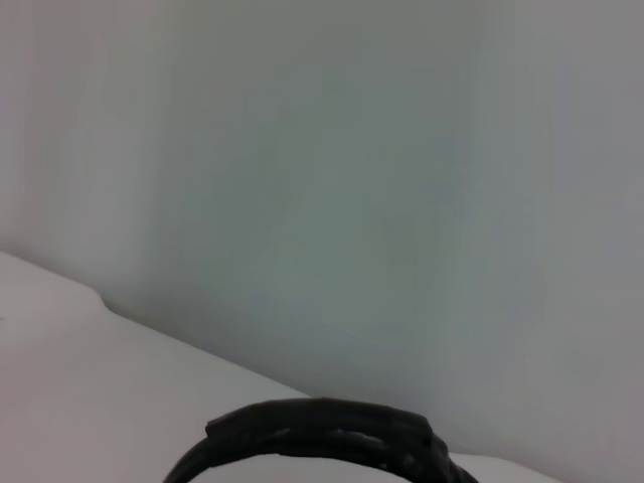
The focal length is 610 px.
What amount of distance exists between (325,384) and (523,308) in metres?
0.181

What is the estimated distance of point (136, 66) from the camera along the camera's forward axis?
0.557 m

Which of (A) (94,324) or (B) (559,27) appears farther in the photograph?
(A) (94,324)

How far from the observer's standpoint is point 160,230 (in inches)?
22.68

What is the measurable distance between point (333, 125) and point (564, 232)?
186 millimetres

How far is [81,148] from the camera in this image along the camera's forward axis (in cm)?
60.8

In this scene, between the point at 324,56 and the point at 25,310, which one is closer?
the point at 324,56

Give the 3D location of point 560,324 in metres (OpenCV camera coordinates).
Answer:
(0.157, 0.055, 0.417)

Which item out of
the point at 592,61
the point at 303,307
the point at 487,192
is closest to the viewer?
the point at 592,61

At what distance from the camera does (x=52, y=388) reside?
44.9 centimetres

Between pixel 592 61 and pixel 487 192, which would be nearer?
pixel 592 61

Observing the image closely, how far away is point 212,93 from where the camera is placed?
521 mm

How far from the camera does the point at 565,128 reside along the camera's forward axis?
0.391 metres

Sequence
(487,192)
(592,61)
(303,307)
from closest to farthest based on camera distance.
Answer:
(592,61), (487,192), (303,307)

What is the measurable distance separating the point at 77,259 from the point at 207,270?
170mm

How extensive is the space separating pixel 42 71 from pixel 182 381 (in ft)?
1.165

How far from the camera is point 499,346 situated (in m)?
0.441

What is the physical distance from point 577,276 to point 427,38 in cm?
19.1

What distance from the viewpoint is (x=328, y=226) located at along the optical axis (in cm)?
48.8

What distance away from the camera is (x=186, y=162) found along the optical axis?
1.796 ft

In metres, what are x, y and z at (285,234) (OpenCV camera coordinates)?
(-0.037, -0.007, 0.510)

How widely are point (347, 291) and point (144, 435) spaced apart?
0.600 ft

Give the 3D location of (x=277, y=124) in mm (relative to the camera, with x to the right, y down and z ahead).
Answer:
(-42, -96, 495)
